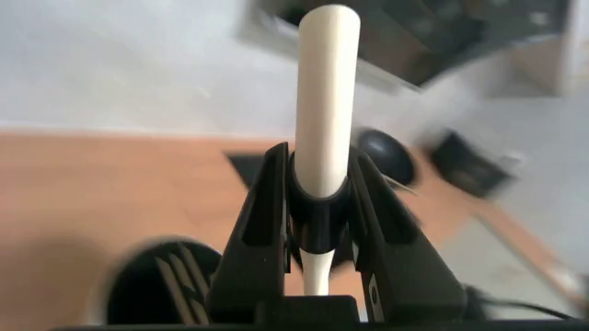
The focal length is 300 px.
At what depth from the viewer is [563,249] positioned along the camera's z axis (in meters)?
1.293

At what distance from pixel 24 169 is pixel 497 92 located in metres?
1.949

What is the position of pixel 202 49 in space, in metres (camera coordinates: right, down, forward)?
(-0.188, -0.252, 0.623)

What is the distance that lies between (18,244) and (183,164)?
0.330 m

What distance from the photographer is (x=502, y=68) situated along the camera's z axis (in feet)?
4.722

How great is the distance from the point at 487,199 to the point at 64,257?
1797 millimetres

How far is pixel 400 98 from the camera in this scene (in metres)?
1.184

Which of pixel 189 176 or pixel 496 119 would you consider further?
pixel 496 119

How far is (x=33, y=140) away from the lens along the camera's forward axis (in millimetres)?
514

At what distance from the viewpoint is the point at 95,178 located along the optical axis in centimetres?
52.2

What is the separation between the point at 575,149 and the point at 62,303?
1.955 metres

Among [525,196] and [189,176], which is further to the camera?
[525,196]

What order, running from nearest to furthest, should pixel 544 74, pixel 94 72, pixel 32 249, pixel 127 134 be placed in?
1. pixel 32 249
2. pixel 94 72
3. pixel 127 134
4. pixel 544 74

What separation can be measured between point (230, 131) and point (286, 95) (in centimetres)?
19.9

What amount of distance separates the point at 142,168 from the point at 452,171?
1.384 m

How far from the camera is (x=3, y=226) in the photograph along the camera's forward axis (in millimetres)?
394

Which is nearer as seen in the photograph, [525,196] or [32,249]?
[32,249]

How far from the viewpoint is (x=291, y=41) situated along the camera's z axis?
742 millimetres

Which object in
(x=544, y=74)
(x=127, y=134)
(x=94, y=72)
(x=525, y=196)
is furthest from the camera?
(x=525, y=196)

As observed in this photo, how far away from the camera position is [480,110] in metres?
1.656

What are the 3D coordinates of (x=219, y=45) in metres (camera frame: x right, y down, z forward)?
(-0.158, -0.267, 0.640)

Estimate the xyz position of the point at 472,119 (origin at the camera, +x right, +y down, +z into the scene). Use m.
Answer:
(1.022, -0.282, 1.685)

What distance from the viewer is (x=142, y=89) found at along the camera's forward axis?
61.3 centimetres
